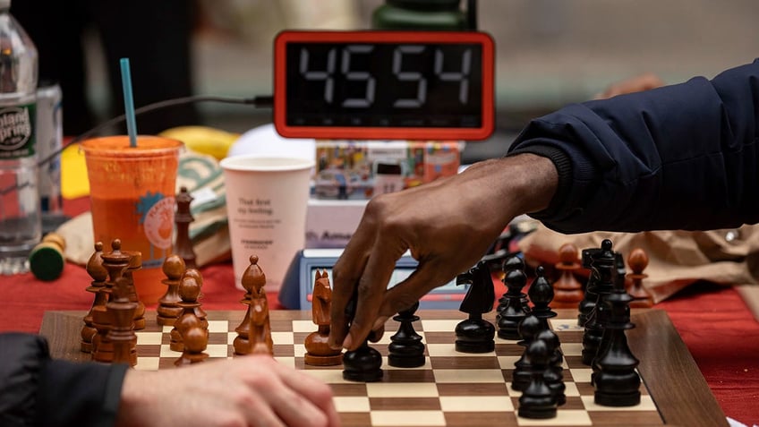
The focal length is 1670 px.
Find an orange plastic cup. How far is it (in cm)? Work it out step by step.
Pixel: (135, 201)
Opposite edges: (123, 135), (153, 302)
Span in the image = √((153 − 123)² + (302 − 135)²) = 170 px
Actual span ≈ 15.0 cm
Distance from the camera = focal length × actual span ÷ span in the image = 1670 × 15.0 ÷ 170 = 147.4 cm
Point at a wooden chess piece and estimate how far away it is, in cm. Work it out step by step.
Pixel: (104, 314)
Opposite edges: (99, 361), (117, 239)
Span in the image = √((117 − 99)² + (361 − 239)²) = 123 px
Actual span ≈ 9.3 cm
Distance from the camera = focal length × actual span ÷ span in the image = 1670 × 9.3 ÷ 123 = 126.3 cm
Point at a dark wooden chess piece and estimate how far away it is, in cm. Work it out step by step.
Pixel: (616, 353)
Opposite edges: (616, 405), (619, 256)
Span in the image = √((619 − 616)² + (405 − 256)²) = 149 px
Actual span ≈ 10.6 cm
Distance from the camera = focal length × actual span ÷ span in the image = 1670 × 10.6 ÷ 149 = 118.8 cm
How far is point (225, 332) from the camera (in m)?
1.339
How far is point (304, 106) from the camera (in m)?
1.615
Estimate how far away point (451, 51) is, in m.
1.621
